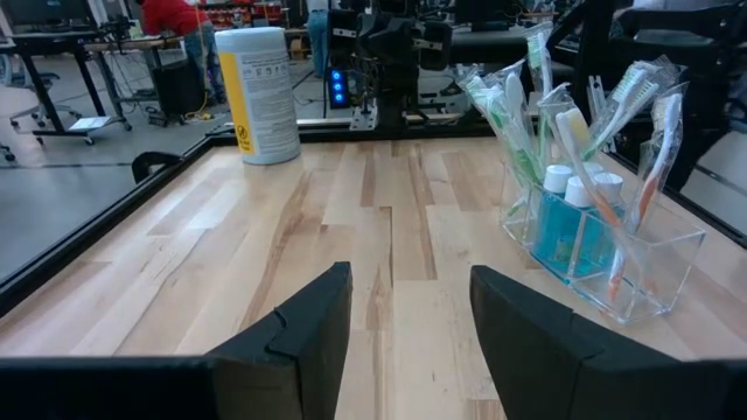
Aligning the TCP with the toothbrush near (x=672, y=110) requires a shift to the right.
The fingertips would come level with the toothbrush near (x=672, y=110) after a forward move of 0.19 m.
